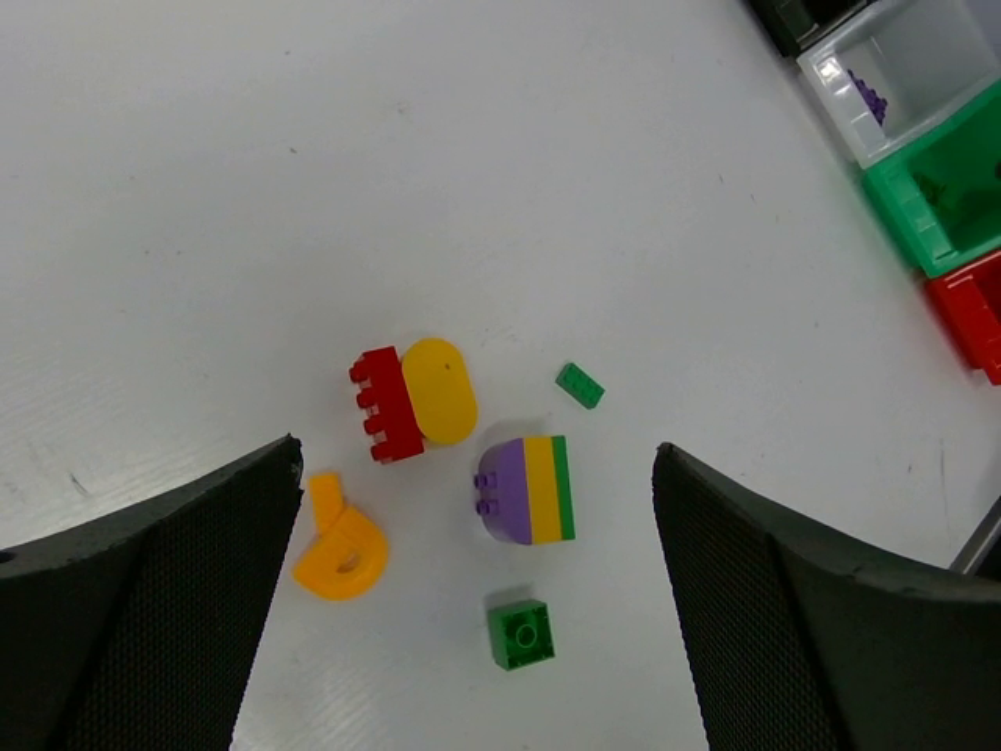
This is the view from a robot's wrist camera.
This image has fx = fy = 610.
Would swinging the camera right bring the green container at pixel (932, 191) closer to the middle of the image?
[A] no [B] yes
[B]
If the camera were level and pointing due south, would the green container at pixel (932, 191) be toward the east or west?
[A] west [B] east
[A]
